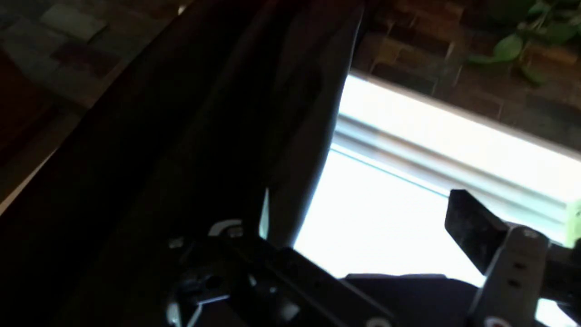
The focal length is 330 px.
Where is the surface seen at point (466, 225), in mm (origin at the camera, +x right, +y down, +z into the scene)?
(74, 26, 141)

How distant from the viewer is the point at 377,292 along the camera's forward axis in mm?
89

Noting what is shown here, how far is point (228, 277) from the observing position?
116mm

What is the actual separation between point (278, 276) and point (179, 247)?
0.128 feet

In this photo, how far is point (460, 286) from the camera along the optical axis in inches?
3.64

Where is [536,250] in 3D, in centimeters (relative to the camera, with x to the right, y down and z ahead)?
(7.7, 2.7, 10.5)

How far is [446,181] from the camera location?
0.530m

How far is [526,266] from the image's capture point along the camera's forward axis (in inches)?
3.60

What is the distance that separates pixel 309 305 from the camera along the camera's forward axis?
0.077m

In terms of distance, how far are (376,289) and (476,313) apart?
2.5cm

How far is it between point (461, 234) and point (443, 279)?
0.058 meters

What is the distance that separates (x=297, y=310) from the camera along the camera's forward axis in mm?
82

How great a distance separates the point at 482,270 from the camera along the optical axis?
5.13 inches

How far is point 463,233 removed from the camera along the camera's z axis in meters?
0.144

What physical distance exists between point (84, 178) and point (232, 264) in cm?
27.5

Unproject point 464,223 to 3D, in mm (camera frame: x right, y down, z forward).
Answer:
(74, 25, 143)

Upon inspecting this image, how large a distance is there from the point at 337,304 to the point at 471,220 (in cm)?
8.9

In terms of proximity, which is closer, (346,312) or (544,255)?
(346,312)

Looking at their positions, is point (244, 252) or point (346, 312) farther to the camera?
point (244, 252)
